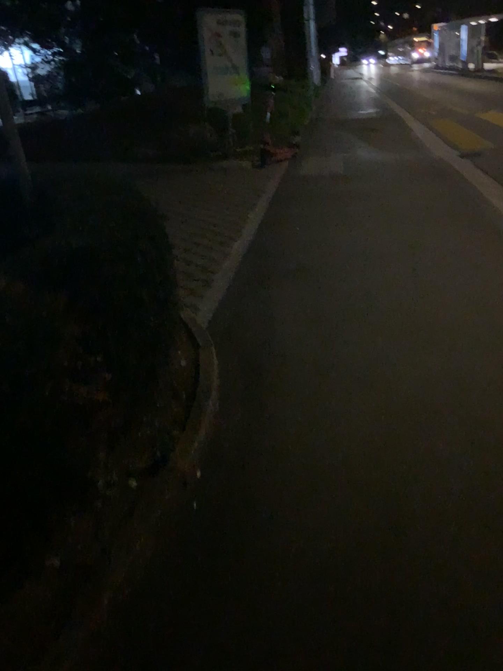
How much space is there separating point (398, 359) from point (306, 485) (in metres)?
1.12

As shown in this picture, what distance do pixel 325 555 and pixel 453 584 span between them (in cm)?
39

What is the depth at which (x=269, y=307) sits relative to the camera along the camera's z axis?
3.72 metres

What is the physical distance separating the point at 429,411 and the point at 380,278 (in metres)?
1.75

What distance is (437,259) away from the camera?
4.35 meters

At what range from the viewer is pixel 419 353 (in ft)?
9.86

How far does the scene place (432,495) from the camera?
2012 mm

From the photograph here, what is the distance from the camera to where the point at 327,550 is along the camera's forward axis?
5.96 ft

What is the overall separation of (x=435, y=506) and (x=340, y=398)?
778 mm

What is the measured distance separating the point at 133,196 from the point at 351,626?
2049 mm

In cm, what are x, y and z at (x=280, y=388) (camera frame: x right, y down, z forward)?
(15, 30, 277)

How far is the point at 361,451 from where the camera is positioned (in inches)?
89.5

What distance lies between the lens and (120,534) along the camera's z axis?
182 centimetres

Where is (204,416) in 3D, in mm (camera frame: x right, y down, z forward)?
(-207, 398, 2514)

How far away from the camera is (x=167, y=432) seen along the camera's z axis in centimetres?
236

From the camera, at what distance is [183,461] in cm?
215

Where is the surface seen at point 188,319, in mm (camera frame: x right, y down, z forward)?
(-392, -53, 3549)
